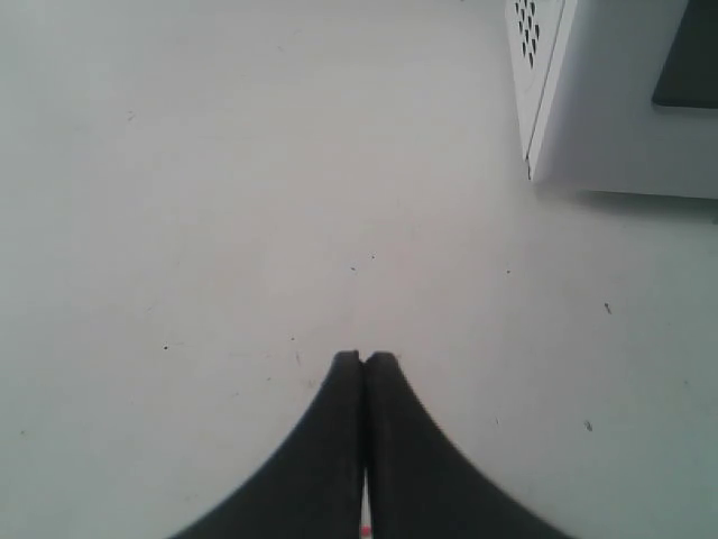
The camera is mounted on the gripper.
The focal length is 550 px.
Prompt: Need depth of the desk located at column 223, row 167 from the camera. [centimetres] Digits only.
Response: 39.8

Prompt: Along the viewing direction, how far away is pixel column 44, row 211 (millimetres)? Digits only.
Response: 361

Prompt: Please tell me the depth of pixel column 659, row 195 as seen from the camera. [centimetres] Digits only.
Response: 36.6

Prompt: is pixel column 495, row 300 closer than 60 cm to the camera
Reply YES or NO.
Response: YES

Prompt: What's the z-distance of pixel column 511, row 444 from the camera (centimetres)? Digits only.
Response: 24.1

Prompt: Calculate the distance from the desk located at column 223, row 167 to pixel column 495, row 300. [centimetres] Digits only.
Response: 21.5

